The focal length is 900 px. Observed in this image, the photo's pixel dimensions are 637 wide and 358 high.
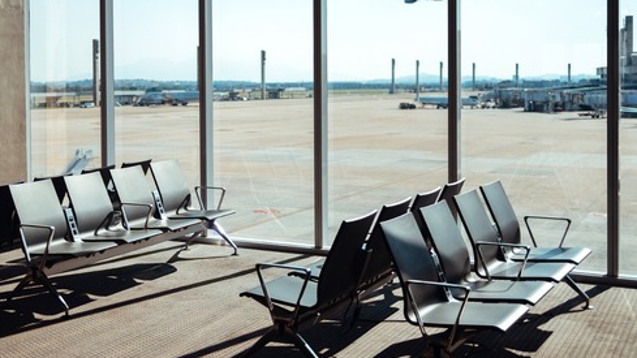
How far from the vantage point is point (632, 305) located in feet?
22.6

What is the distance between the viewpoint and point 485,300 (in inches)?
186

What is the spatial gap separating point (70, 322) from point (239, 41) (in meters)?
4.13

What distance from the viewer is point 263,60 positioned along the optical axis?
30.3ft

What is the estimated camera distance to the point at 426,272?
4.88 m

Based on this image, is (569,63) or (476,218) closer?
(476,218)

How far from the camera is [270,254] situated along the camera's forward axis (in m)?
8.80

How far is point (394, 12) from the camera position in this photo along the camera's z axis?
856 centimetres

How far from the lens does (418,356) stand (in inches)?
185

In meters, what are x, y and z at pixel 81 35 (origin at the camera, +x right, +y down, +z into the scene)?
(-2.73, -1.65, 10.15)

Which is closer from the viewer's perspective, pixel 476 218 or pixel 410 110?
pixel 476 218

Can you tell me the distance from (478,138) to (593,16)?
1439 millimetres

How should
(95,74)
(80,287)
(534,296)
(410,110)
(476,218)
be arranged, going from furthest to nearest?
(95,74) → (410,110) → (80,287) → (476,218) → (534,296)

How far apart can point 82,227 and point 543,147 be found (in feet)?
13.4

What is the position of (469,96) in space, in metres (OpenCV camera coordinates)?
(1.39, -0.76, 8.39)

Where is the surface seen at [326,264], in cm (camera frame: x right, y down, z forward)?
(4, 46, 486)

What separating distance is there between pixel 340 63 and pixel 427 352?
4631mm

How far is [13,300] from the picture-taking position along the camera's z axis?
6.77 meters

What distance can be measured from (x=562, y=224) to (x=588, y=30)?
169 centimetres

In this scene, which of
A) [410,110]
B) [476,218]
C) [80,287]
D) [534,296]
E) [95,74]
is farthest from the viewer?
[95,74]

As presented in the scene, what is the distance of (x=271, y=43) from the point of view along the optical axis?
918 cm

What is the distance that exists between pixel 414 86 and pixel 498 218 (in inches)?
105

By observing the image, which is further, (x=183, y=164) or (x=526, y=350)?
(x=183, y=164)
